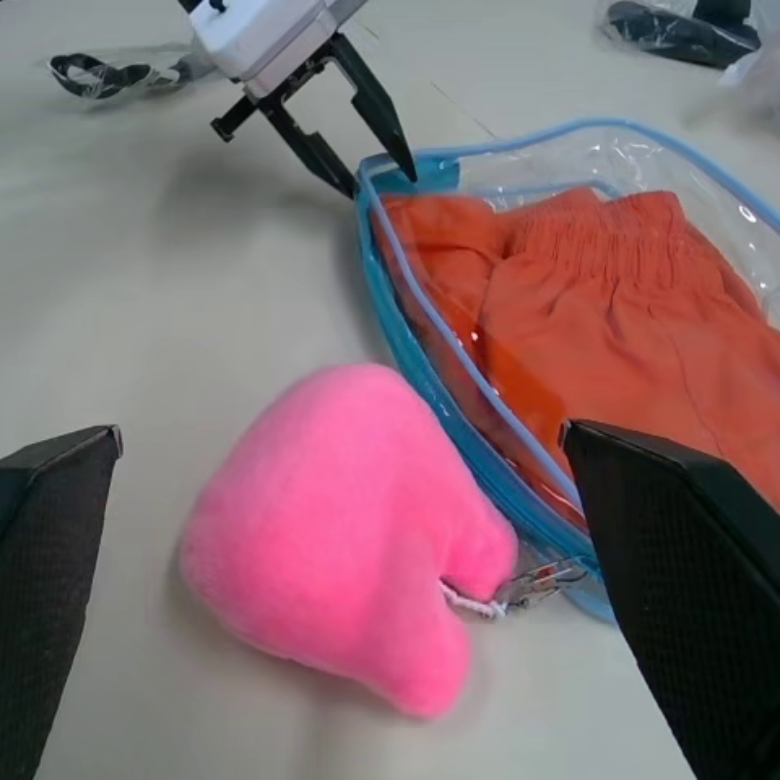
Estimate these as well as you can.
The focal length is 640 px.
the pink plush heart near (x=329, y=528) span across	9.2 centimetres
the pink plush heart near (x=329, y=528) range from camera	16.2 centimetres
